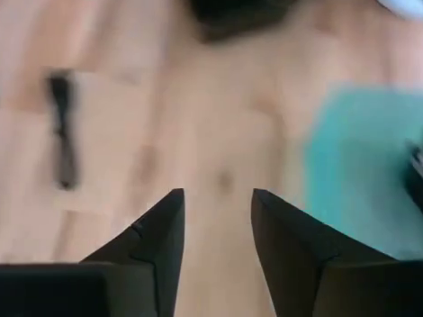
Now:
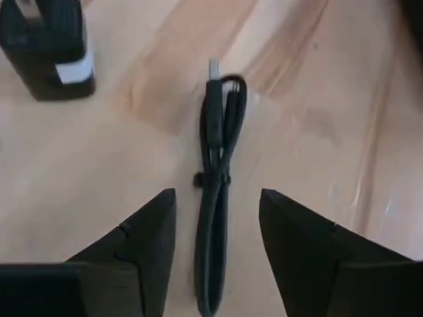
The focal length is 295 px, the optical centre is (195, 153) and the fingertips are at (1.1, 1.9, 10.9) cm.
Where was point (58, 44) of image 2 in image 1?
out of view
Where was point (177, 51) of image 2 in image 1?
[36, 63]
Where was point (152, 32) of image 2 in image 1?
[19, 57]
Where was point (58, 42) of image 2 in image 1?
out of view
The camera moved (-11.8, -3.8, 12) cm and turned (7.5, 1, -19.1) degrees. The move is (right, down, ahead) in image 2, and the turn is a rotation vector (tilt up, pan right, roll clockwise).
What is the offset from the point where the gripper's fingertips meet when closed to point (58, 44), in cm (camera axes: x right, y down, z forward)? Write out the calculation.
Same point in image 1: out of view, so can't triangulate
Depth ≈ 11.6 cm
Right of the camera = (x − centre x) × depth ÷ focal length = (58 − 195) × 11.6 ÷ 295 = -5.4 cm
Down from the camera = (y − centre y) × depth ÷ focal length = (44 − 153) × 11.6 ÷ 295 = -4.3 cm
From the fingertips = (right, down, depth) − fingertips = (-5.4, -4.3, 11.6) − (1.1, 1.9, 10.9) = (-6.5, -6.2, 0.7) cm
Between the fingers? no
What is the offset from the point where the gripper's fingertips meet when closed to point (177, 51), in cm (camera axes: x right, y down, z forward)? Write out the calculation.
Same point in image 1: (36, 63)
Lens distortion: small
With the camera's turn undone = (36, 63) rotated by (-7.5, -1, 19.1) degrees = (67, 57)
Shift in x = 67 − 177 = -110 px
Pixels from centre = 67 − 195 = -128 px
Depth = (focal length × move right − pixels from centre × move ahead) ÷ shift = (295 × (-11.8) − (-128) × 12) ÷ (-110) = (-3481 − (-1536)) ÷ (-110) = -1945 ÷ (-110) = 17.7 cm
Right of the camera = (x − centre x) × depth ÷ focal length = (177 − 195) × 17.7 ÷ 295 = -1.1 cm
Down from the camera = (y − centre y) × depth ÷ focal length = (51 − 153) × 17.7 ÷ 295 = -6.1 cm
From the fingertips = (right, down, depth) − fingertips = (-1.1, -6.1, 17.7) − (1.1, 1.9, 10.9) = (-2.2, -8.0, 6.8) cm
Between the fingers? no
